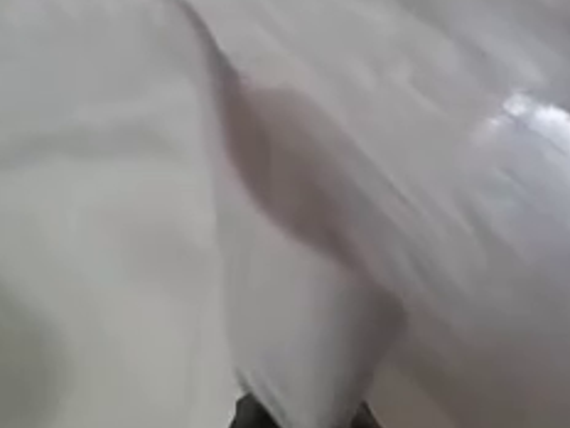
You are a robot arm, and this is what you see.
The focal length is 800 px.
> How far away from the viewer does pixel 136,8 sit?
Maybe 224 millimeters.
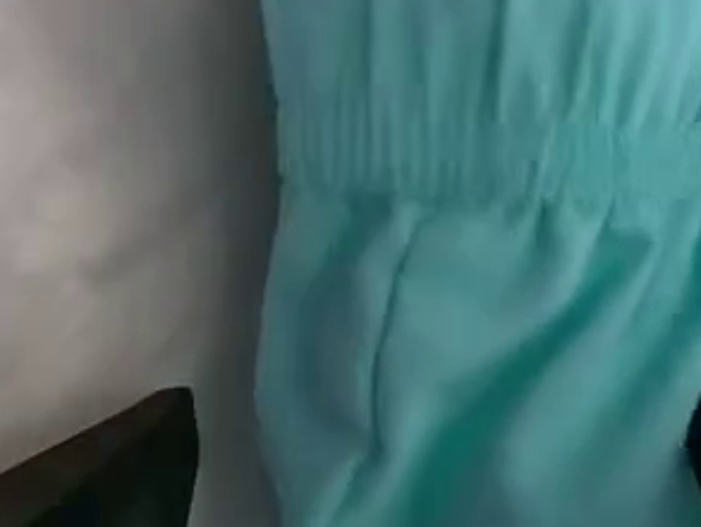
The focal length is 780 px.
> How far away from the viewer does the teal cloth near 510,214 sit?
Maybe 105 millimeters.
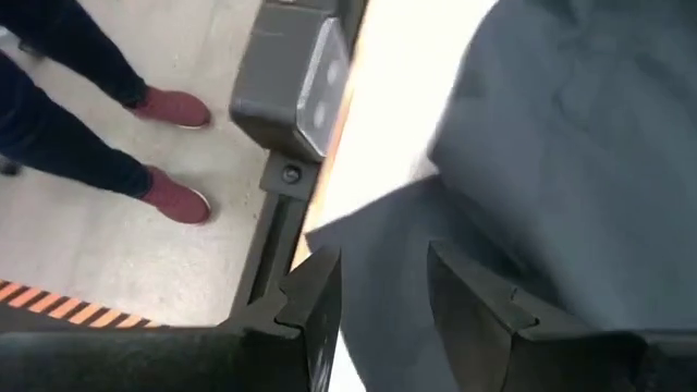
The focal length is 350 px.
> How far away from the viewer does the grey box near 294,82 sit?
Maybe 119 millimeters.
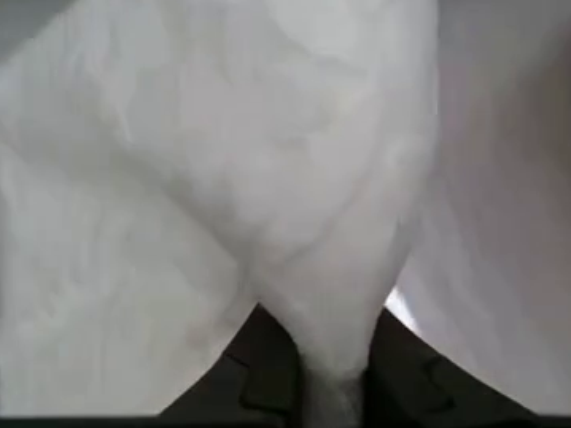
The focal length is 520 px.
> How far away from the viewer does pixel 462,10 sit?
Maybe 310 millimeters.
